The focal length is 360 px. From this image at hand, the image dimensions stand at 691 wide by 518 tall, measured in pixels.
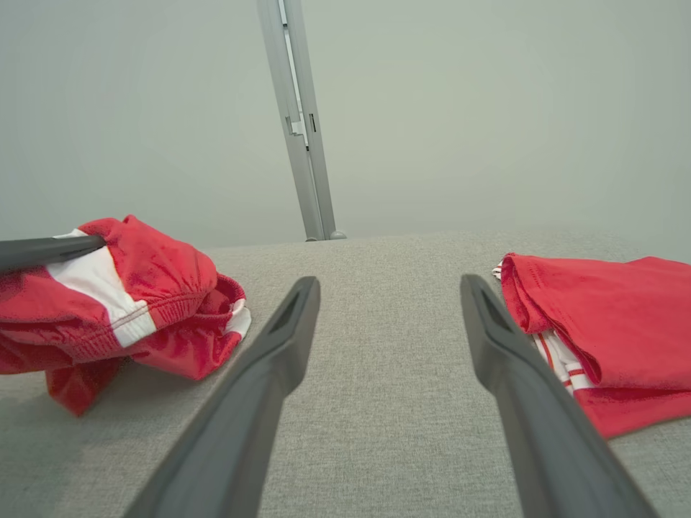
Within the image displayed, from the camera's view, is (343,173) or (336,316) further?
(343,173)

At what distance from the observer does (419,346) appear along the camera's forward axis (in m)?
0.289

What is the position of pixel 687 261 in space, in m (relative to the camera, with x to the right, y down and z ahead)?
(0.818, 0.006, 0.767)

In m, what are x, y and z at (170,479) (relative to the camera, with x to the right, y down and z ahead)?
(-0.027, 0.034, 0.056)

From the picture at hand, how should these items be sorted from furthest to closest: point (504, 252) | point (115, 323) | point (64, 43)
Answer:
point (64, 43) → point (504, 252) → point (115, 323)

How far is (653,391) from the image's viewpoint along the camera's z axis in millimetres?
213

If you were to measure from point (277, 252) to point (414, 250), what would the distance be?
184mm

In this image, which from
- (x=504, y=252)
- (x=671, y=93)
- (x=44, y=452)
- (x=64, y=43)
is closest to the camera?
(x=44, y=452)

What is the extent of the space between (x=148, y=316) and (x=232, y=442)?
8.23 inches

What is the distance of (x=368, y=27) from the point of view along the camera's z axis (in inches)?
25.36

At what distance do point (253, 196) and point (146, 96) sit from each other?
11.12 inches

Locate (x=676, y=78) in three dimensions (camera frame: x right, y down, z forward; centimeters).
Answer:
(62.8, -34.4, 60.0)

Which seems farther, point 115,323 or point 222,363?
point 222,363

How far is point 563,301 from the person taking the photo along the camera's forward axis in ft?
0.914

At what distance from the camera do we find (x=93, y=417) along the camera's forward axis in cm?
27.7

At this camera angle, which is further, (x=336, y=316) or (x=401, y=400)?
(x=336, y=316)

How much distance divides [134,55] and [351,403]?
0.790m

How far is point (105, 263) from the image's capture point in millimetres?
255

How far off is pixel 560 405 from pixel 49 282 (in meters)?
0.277

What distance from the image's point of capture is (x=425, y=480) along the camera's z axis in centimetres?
20.3

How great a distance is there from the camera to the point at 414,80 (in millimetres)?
675

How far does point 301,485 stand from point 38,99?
953 mm

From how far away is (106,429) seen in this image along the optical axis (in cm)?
26.6
